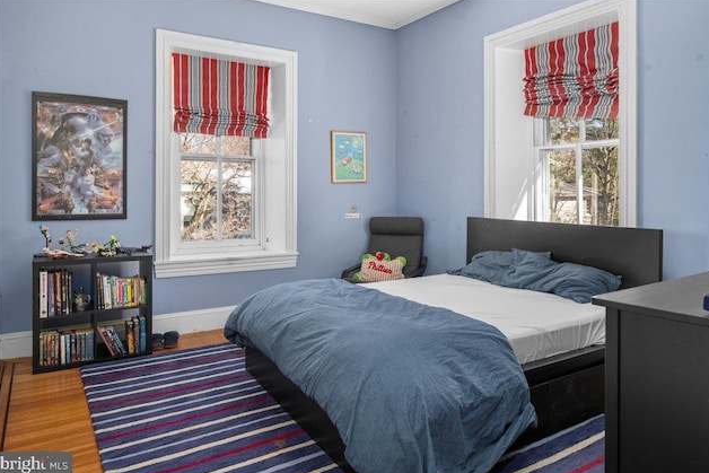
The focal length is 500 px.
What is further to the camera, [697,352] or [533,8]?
[533,8]

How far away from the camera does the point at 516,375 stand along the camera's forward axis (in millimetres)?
2014

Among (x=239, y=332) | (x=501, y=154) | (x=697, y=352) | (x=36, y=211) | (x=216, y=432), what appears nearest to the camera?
(x=697, y=352)

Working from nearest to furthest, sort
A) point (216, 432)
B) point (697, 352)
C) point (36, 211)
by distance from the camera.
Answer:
point (697, 352), point (216, 432), point (36, 211)

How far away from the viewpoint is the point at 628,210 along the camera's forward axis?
3.17m

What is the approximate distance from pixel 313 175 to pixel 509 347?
2984 millimetres

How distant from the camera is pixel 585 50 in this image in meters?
3.60

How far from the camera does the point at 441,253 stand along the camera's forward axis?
470 centimetres

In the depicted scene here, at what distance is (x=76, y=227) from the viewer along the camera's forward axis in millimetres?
3655

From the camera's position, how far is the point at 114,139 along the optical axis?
376cm

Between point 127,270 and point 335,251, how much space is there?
6.22ft

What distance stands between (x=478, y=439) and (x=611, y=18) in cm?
292

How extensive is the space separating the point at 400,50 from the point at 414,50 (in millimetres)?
251

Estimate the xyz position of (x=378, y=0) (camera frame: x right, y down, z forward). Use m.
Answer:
(0.22, -2.09, 4.42)

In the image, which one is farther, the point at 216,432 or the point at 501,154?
the point at 501,154

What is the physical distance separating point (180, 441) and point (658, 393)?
79.7 inches

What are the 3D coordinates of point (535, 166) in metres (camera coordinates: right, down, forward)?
(1.53, -0.59, 4.19)

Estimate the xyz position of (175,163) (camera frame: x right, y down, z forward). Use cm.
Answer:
(-149, -61, 416)

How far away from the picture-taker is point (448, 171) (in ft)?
15.0

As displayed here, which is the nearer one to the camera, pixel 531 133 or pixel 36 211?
pixel 36 211

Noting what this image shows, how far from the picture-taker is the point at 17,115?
342 cm

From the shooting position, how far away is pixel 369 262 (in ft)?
15.0

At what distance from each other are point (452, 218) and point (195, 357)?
2489 millimetres
